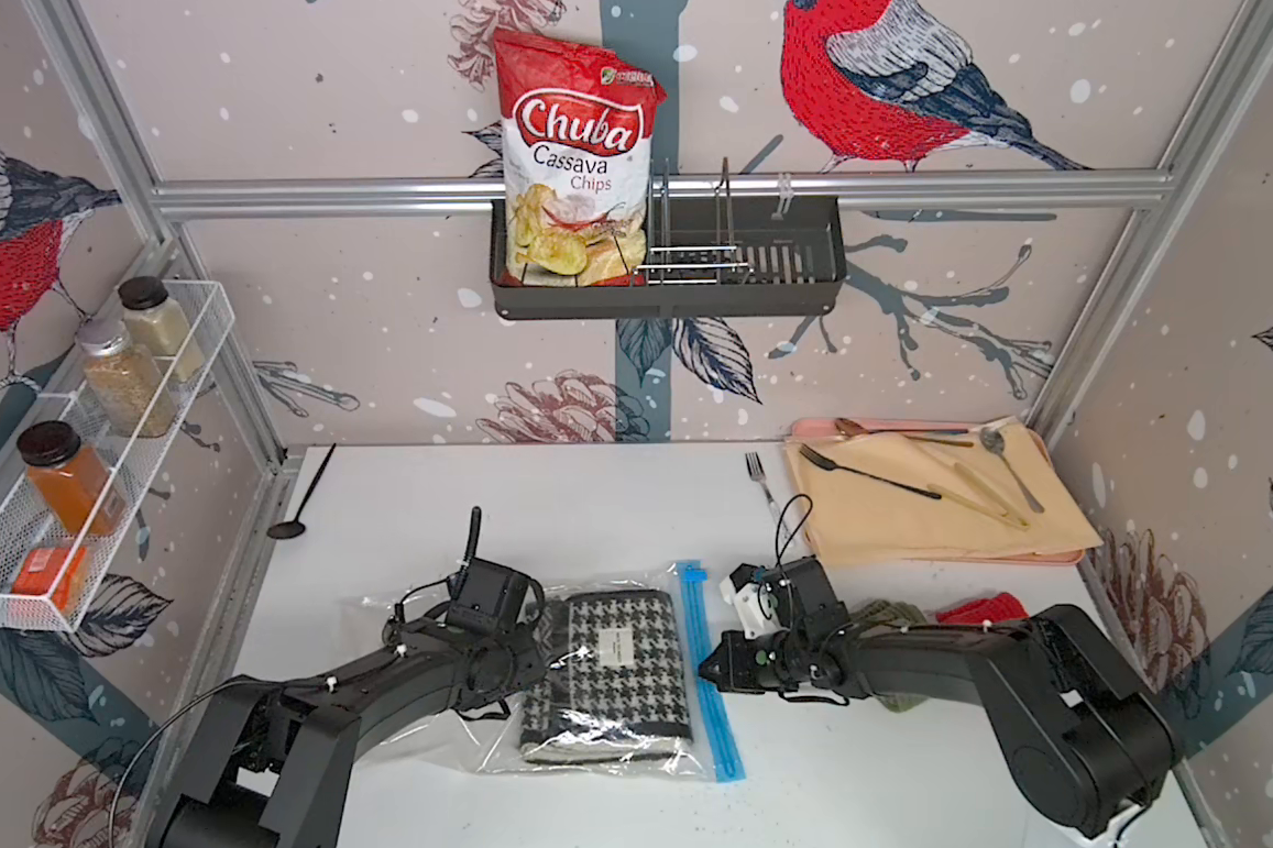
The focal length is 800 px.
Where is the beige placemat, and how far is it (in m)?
(981, 488), 1.172 m
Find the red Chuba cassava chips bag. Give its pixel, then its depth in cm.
(574, 120), 79.7 cm
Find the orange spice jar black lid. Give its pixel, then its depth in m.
(73, 486), 0.680 m
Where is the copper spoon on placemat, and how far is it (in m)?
(846, 428), 1.242 m
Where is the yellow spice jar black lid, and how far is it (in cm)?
(151, 319), 82.0 cm
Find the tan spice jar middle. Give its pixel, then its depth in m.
(128, 382), 0.761 m
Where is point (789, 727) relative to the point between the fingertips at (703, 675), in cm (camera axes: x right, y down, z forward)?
9.3, 4.9, -5.5
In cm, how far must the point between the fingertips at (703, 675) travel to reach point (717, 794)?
15.0
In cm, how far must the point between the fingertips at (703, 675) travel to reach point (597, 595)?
16.5
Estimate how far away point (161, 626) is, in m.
1.00
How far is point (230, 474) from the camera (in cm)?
118.6
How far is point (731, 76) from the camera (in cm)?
89.3
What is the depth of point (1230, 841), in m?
0.89
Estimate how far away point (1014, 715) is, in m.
0.52
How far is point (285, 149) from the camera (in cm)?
93.7
